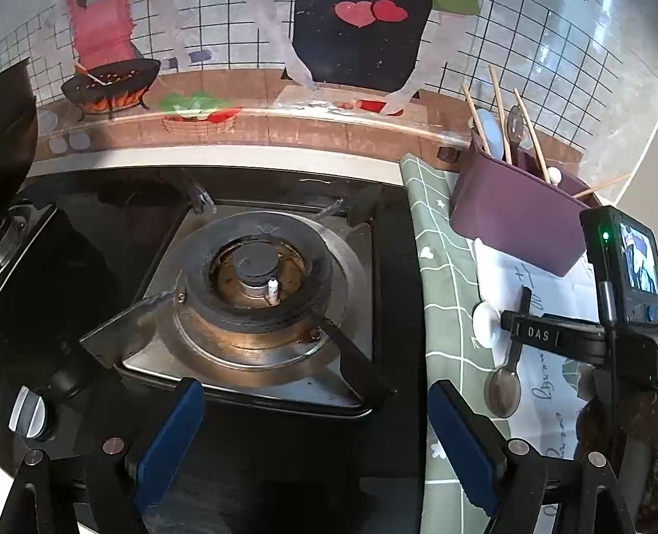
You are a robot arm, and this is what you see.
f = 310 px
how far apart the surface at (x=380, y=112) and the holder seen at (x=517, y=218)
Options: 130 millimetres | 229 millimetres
229 millimetres

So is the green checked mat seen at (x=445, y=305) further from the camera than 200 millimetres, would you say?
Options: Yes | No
Yes

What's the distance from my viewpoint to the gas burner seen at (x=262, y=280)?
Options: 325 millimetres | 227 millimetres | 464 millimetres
227 millimetres

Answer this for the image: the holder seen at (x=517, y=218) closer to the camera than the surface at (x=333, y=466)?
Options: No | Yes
No

